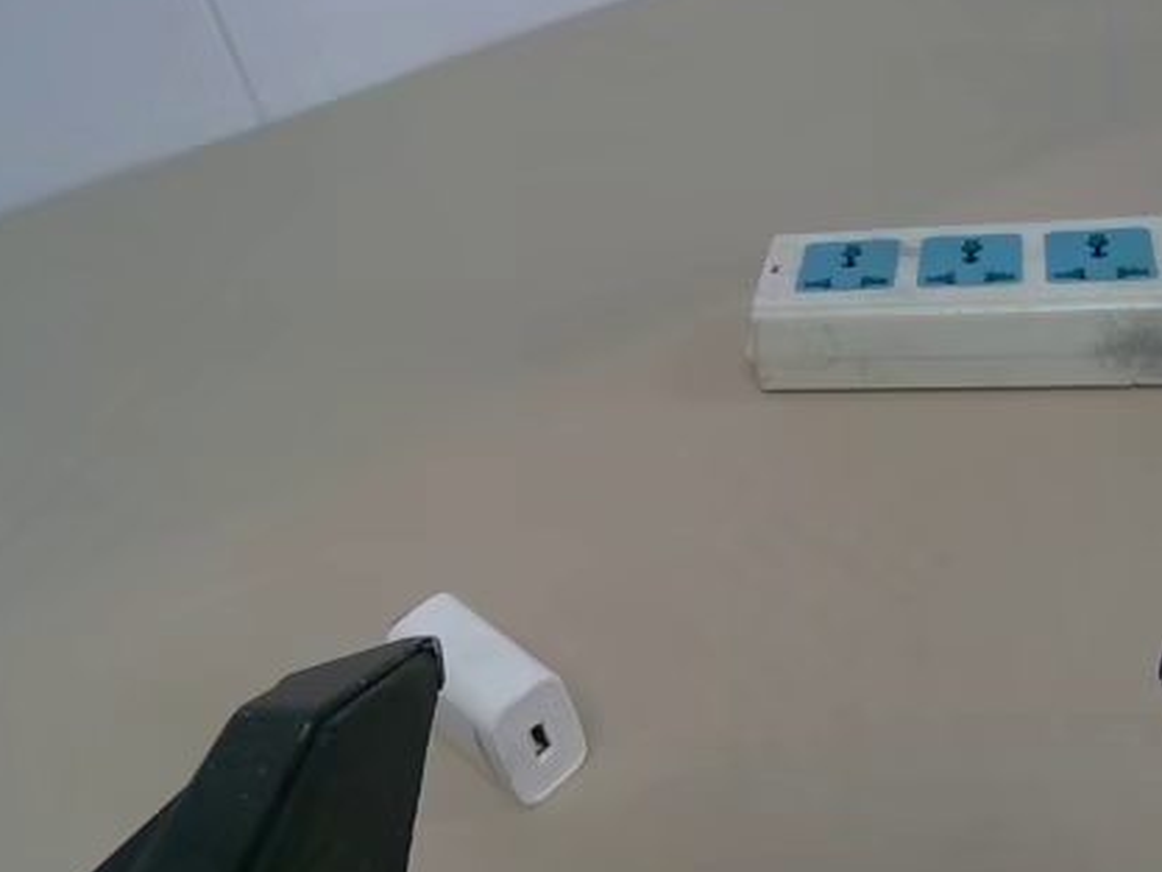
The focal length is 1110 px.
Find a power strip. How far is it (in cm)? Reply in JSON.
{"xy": [1149, 299], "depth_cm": 34.0}
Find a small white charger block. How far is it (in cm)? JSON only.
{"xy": [505, 714], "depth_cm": 27.0}
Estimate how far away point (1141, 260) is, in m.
0.353
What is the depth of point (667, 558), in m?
0.340
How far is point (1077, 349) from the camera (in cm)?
35.6
